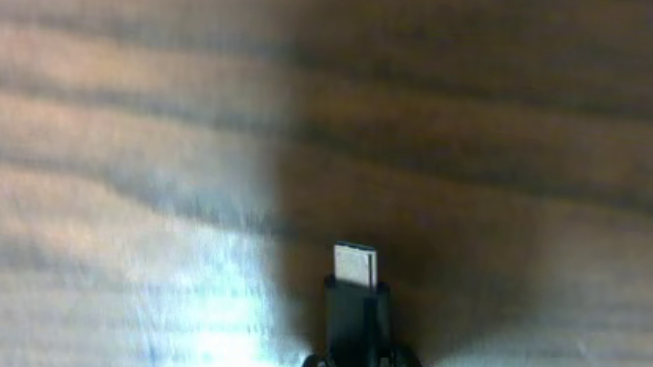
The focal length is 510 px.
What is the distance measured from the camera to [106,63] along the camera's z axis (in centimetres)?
8.9

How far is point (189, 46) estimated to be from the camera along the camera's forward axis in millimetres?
86

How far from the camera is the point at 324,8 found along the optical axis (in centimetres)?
8.2

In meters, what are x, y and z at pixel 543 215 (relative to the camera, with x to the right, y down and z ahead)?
(0.036, 0.005, 0.084)

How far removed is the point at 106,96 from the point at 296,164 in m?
0.035

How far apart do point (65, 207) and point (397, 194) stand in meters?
0.062

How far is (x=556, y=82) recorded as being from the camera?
7.9cm

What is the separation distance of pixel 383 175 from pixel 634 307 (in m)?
0.050

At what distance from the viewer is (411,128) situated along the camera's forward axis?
8.4 cm

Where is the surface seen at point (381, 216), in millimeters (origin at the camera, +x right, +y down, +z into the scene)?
(10, 6, 88)

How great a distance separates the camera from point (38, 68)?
9.1 centimetres

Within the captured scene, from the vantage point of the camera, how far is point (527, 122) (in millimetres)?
81

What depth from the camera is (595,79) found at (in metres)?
0.078

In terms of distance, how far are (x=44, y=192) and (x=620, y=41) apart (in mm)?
102

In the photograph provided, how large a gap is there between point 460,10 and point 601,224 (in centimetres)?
4.2

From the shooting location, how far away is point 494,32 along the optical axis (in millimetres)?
79

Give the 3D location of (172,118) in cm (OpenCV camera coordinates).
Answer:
(-2.6, -1.1, 9.0)

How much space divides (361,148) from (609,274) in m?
0.048
